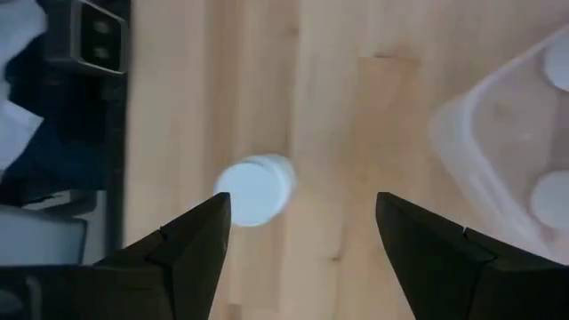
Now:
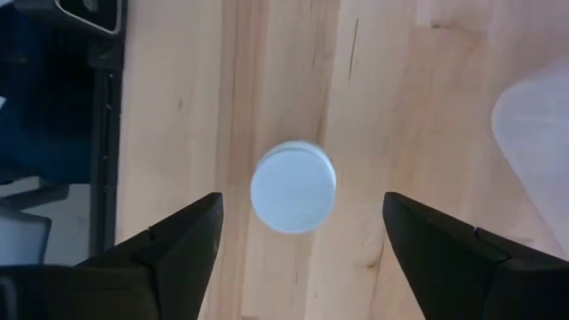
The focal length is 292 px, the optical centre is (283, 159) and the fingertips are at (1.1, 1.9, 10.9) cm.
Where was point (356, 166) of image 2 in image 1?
[318, 173]
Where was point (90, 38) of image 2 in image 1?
[103, 77]
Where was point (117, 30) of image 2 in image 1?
[123, 71]
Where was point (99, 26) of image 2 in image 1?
[107, 69]
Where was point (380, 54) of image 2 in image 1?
[334, 81]
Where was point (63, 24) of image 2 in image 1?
[80, 71]
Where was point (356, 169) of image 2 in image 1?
[318, 175]
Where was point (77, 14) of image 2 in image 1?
[90, 62]
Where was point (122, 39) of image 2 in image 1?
[126, 77]
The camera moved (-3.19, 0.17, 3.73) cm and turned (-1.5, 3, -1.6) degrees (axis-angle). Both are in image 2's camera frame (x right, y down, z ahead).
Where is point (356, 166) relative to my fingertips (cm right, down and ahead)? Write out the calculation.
Match in image 1: (318, 173)
Lens distortion: small
Corrected for the turn = (318, 173) rotated by (1.5, -3, 1.6) degrees = (302, 166)
Disparity in x = 302 - 356 = -54 px
Pixels from centre = 302 - 283 = 19 px
Depth = (focal length · move right - pixels from centre · move ahead) / disparity = (292 · (-3.19) - 19 · 3.73) / (-54) = (-931.48 - 70.87) / (-54) = -1002.35 / (-54) = 18.6 cm
Right of the camera = (x - centre x) · depth / focal length = (356 - 283) · 18.6 / 292 = 4.7 cm
Down from the camera = (y - centre y) · depth / focal length = (166 - 159) · 18.6 / 292 = 0.4 cm
From the fingertips = (right, down, depth) - fingertips = (4.7, 0.4, 18.6) - (1.1, 1.9, 10.9) = (3.6, -1.5, 7.7) cm
Between the fingers? no
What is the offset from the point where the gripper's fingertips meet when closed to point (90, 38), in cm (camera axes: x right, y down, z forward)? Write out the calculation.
Match in image 1: (103, 77)
Lens distortion: small
Corrected for the turn = (103, 77) rotated by (1.5, -3, 1.6) degrees = (82, 60)
Disparity in y = 60 - 38 = 22 px
Pixels from centre = 60 - 159 = -99 px
Depth = (focal length · move down - pixels from centre · move ahead) / disparity = (292 · 0.17 - (-99) · 3.73) / 22 = (49.64 - (-369.27)) / 22 = 418.91 / 22 = 19.0 cm
Right of the camera ≈ -12.7 cm
Down from the camera ≈ -8.0 cm
From the fingertips = (right, down, depth) - fingertips = (-12.7, -8.0, 19.0) - (1.1, 1.9, 10.9) = (-13.8, -9.9, 8.1) cm
Between the fingers? no
